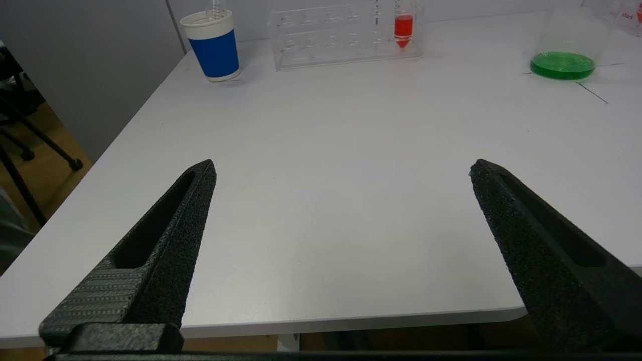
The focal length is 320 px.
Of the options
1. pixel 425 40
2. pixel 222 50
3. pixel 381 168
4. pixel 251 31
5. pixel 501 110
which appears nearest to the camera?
pixel 381 168

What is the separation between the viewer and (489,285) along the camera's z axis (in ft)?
0.725

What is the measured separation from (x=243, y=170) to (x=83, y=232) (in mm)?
158

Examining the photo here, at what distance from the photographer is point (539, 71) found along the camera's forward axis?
441mm

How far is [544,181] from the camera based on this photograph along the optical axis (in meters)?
0.290

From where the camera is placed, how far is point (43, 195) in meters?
1.756

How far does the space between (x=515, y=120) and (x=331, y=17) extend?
381 millimetres

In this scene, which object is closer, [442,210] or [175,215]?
[175,215]

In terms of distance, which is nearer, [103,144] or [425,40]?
[425,40]

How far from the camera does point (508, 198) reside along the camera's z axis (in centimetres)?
9.6

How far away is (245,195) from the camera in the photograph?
0.315 meters

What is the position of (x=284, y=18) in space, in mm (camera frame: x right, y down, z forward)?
(-62, -300, 605)

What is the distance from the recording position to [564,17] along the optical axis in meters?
0.433

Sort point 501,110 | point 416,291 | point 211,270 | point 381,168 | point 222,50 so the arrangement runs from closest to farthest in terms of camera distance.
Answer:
point 416,291, point 211,270, point 381,168, point 501,110, point 222,50

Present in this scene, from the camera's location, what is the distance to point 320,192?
308 mm

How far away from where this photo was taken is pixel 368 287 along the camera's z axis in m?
0.230

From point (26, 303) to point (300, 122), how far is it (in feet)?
1.013

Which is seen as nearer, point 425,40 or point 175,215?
point 175,215

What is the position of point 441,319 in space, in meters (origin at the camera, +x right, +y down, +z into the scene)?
(0.082, 0.093, 0.212)

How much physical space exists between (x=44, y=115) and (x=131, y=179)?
300.6 centimetres

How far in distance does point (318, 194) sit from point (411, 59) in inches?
13.21

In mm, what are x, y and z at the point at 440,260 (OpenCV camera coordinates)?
(91, 61, 240)

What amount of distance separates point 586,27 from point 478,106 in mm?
190
